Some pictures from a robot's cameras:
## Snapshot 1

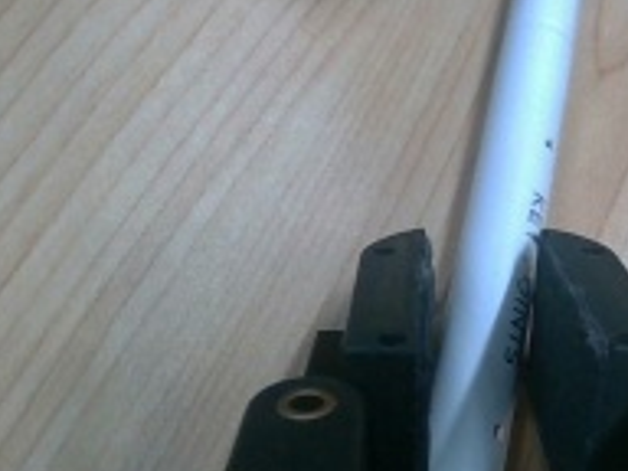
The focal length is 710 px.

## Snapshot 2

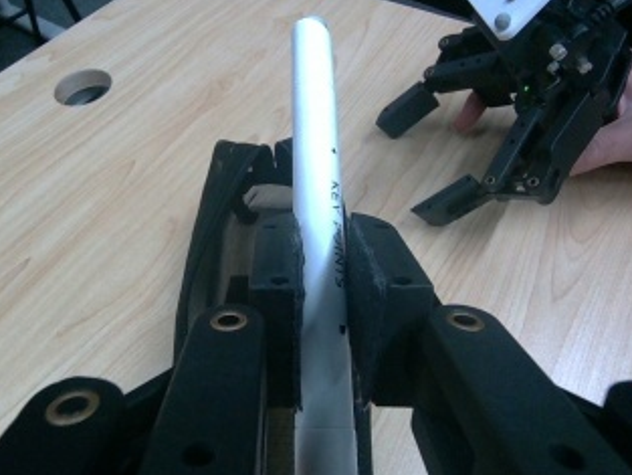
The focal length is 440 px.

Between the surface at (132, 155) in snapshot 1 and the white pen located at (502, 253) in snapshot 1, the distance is 6.9 cm.
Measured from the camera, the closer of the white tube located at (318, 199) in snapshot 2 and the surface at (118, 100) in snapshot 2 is the white tube located at (318, 199) in snapshot 2.
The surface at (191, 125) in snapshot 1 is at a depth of 13.2 cm.
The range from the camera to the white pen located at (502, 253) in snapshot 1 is 9.4 cm.
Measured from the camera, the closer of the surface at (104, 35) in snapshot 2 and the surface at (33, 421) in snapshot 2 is the surface at (33, 421) in snapshot 2.
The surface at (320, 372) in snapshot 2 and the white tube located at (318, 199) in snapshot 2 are 4.4 cm apart.
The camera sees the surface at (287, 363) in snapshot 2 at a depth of 8.0 cm.
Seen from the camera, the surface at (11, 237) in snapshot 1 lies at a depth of 12.5 cm.
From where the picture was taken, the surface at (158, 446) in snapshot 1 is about 10.6 cm away.
